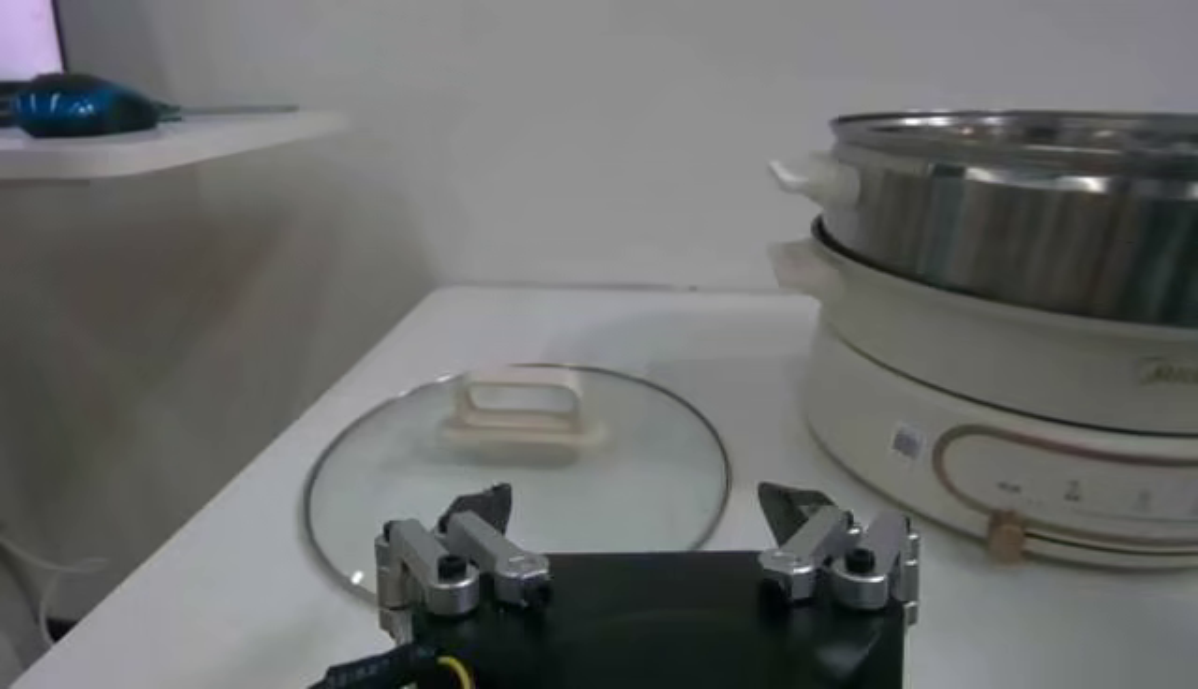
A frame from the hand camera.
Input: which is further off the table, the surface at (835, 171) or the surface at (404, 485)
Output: The surface at (835, 171)
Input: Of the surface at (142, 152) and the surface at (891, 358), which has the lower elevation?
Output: The surface at (891, 358)
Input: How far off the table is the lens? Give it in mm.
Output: 255 millimeters
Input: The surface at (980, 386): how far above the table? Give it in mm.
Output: 103 millimeters
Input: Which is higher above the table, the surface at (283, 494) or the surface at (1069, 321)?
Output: The surface at (1069, 321)
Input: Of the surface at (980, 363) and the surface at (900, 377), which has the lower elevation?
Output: The surface at (900, 377)
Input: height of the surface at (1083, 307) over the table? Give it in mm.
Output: 156 millimeters
